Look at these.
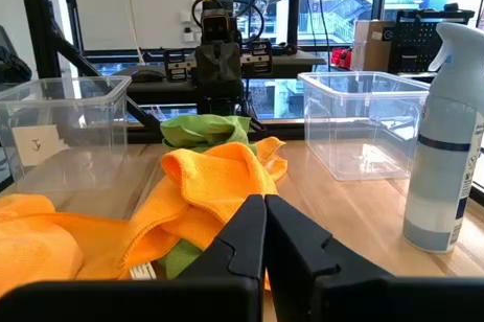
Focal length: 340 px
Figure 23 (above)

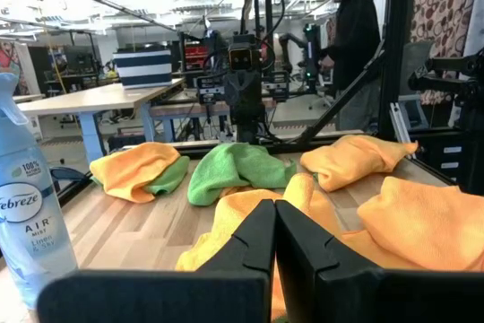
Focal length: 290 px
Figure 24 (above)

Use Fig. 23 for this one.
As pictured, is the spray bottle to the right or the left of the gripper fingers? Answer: right
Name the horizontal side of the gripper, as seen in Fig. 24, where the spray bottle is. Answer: left
